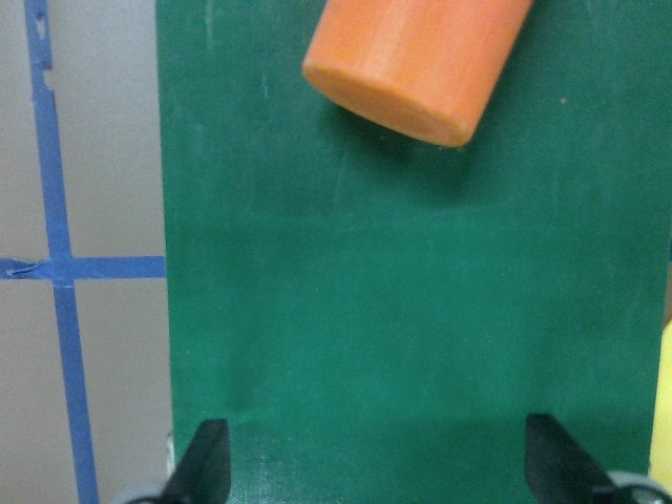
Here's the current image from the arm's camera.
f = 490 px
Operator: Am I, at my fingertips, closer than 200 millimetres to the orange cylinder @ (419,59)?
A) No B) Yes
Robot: B
